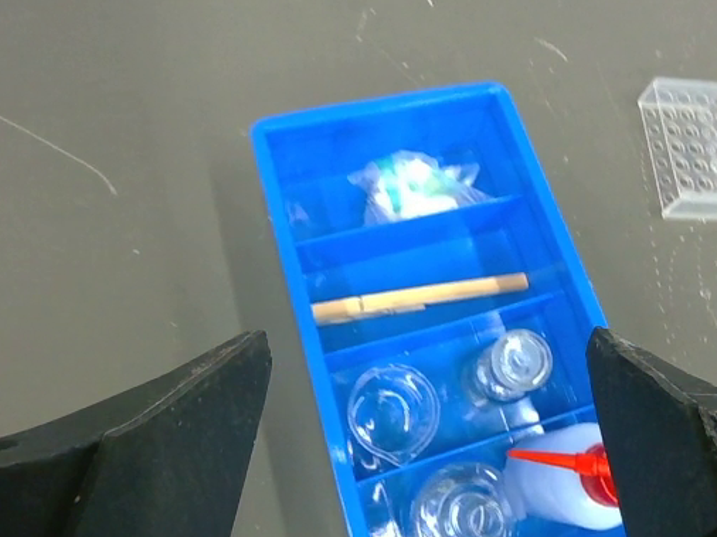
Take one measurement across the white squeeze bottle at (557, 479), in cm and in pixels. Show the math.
Real size ≈ 5.4 cm
Edge pixels: (545, 433), (569, 525)
Size in pixels = √((569 − 545)² + (525 − 433)²) = 95 px
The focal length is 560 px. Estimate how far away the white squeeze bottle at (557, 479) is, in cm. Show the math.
Depth = focal length × real size ÷ size in pixels = 560 × 5.4 ÷ 95 = 31.8 cm
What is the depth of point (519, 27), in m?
0.58
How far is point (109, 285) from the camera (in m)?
0.42
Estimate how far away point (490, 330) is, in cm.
44.2
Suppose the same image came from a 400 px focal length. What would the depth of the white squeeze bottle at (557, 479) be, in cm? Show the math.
Depth = focal length × real size ÷ size in pixels = 400 × 5.4 ÷ 95 = 22.7 cm
